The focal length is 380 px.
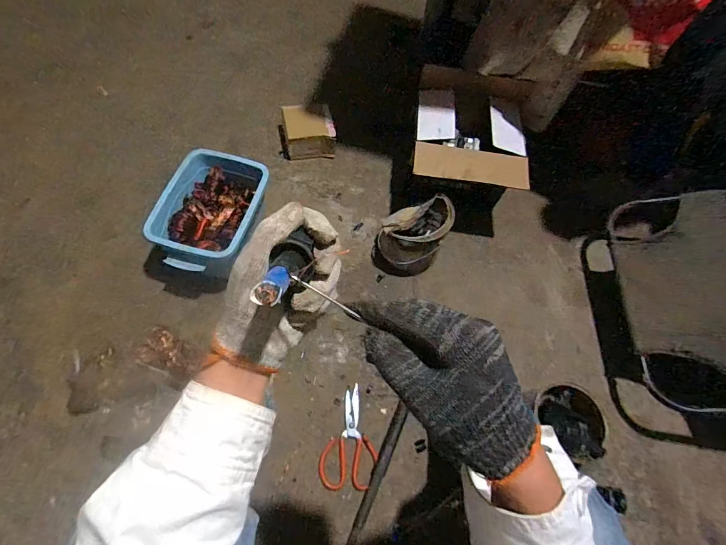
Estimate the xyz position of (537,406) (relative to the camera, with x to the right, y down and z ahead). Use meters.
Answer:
(0.350, 0.268, 0.760)

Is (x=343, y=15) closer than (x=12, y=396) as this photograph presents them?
No

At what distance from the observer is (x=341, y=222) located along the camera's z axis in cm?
101.1

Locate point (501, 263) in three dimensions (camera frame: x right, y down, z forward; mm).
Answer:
(355, -23, 976)

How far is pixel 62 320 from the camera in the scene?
83.6 centimetres

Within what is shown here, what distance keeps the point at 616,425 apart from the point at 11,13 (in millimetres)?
2205

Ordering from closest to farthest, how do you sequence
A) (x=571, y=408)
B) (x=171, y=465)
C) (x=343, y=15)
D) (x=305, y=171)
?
(x=171, y=465), (x=571, y=408), (x=305, y=171), (x=343, y=15)

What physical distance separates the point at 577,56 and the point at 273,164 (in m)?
0.748

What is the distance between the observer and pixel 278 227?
0.272 meters

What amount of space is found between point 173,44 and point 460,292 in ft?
3.957

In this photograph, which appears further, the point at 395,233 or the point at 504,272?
the point at 504,272

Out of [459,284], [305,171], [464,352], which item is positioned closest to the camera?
[464,352]

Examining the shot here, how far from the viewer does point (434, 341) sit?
234 millimetres

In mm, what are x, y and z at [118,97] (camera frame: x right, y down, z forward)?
(-744, -533, 1156)

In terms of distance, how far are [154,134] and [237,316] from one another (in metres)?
1.062

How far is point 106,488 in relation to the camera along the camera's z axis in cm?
25.9

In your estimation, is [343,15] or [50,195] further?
[343,15]

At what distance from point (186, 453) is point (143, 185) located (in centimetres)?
94.2

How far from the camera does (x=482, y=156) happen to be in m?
0.847

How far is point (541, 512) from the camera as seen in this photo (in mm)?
227

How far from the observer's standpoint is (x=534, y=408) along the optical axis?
0.764 metres

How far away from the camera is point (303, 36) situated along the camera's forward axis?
1.304m

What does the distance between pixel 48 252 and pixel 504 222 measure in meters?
1.138
